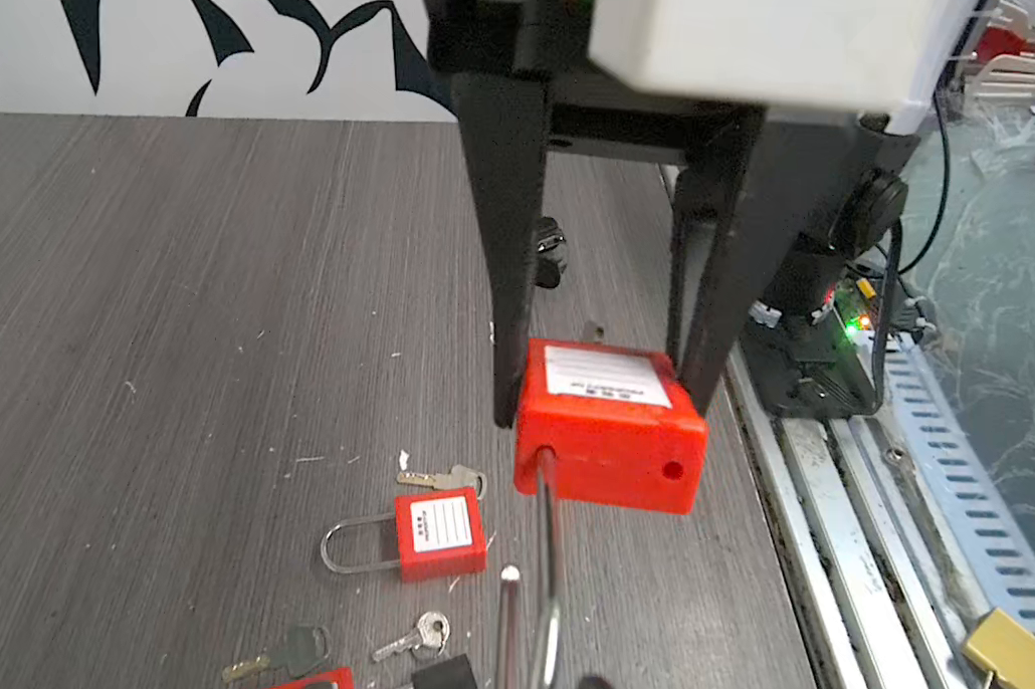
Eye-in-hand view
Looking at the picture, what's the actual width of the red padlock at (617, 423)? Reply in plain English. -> About 3.9 cm across.
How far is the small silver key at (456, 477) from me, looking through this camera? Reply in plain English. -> Roughly 40.2 cm.
